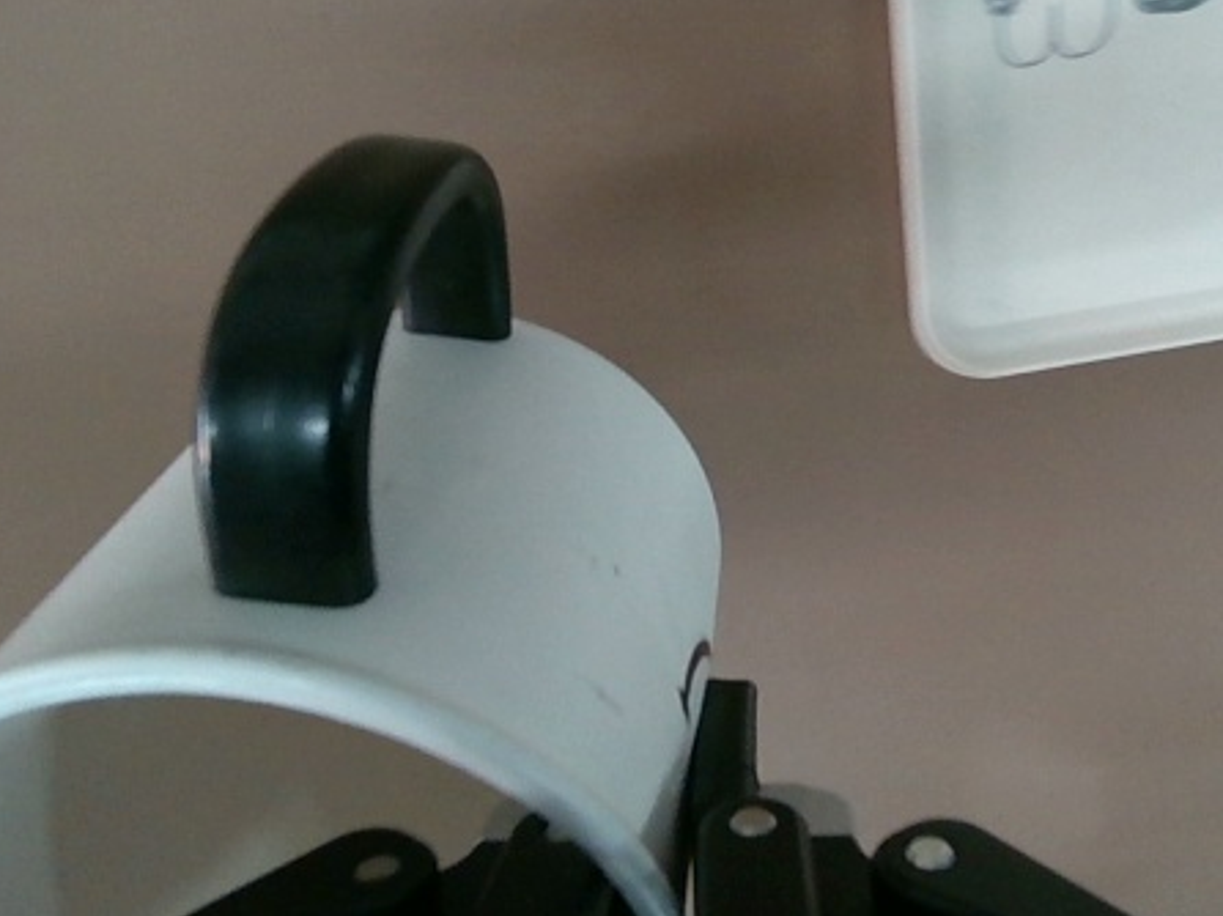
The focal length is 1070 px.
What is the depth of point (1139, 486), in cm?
48.0
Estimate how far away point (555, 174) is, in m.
0.38
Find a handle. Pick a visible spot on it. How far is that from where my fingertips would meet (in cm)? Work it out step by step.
Where the fingertips would meet: pixel (688, 742), depth ≈ 16.4 cm
Handle: pixel (396, 218), depth ≈ 10.5 cm
Ahead = object depth − fingertip depth = 10.5 − 16.4 = -5.9 cm
Right of the fingertips ≈ -2.5 cm
Down from the fingertips ≈ -7.4 cm
Distance = √(ahead² + right² + down²) = √((-5.9)² + (-2.5)² + (-7.4)²) = 9.8 cm
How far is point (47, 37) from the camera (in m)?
0.34
